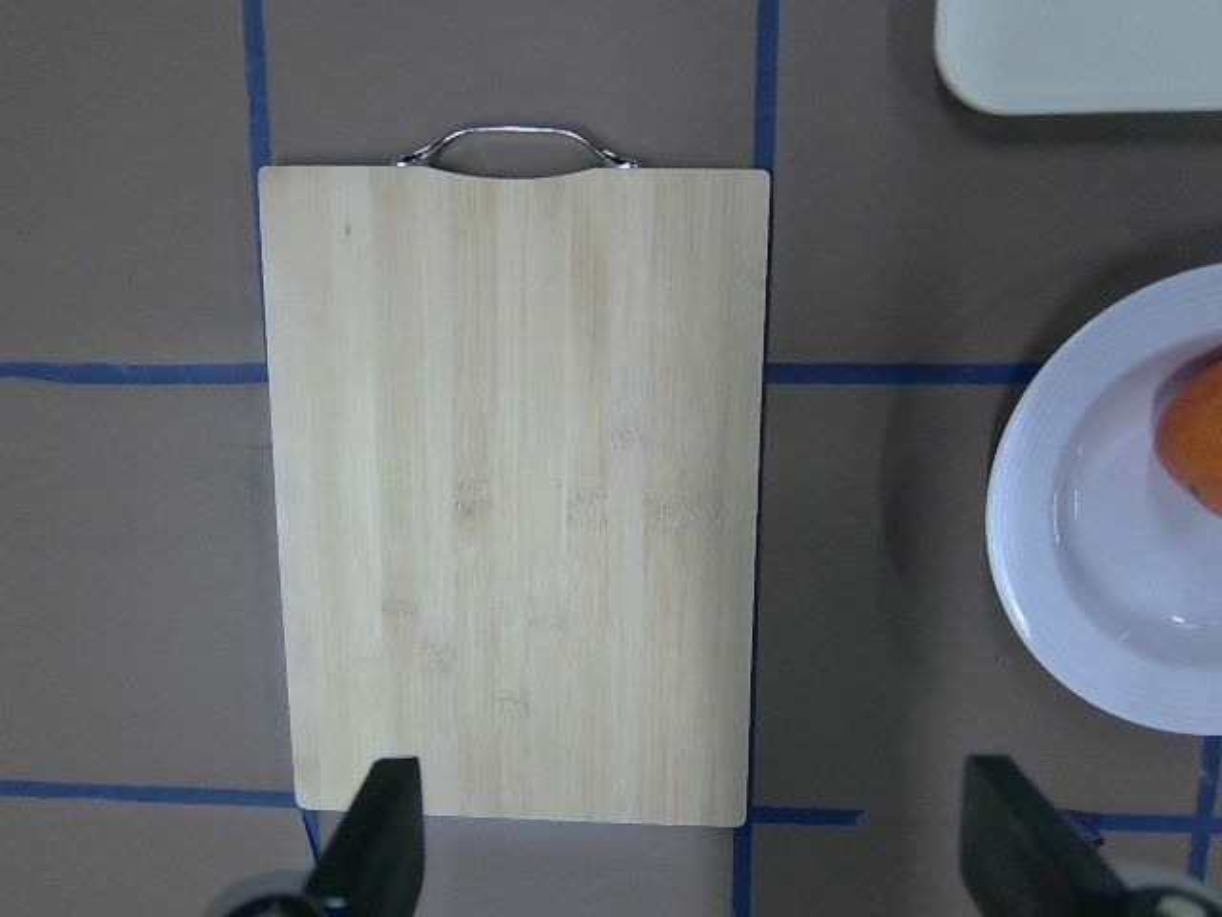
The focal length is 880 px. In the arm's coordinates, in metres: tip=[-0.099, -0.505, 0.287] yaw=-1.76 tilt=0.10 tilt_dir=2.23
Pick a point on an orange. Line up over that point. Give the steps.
Orange: pixel (1190, 425)
Going straight down, the gripper lands at: (679, 475)
Gap right in the image ≈ 0.220 m
Gap up in the image ≈ 0.031 m
Image right, in the arm's axes = (cos(yaw), sin(yaw)) = (cos(-1.76), sin(-1.76)) = (-0.188, -0.982)
Image up, in the arm's axes = (-sin(yaw), cos(yaw)) = (0.982, -0.188)
Move = gap right × image right + gap up × image up = 0.220 × (-0.188, -0.982) + 0.031 × (0.982, -0.188) = (-0.011, -0.222) m
Goal = tip + move = (-0.099, -0.505) + (-0.011, -0.222) = (-0.110, -0.727) m
Distance to move = √((-0.011)² + (-0.222)²) = 0.222 m
Already lined up (within 0.02 m)? 0.222 ≥ 0.02, so no
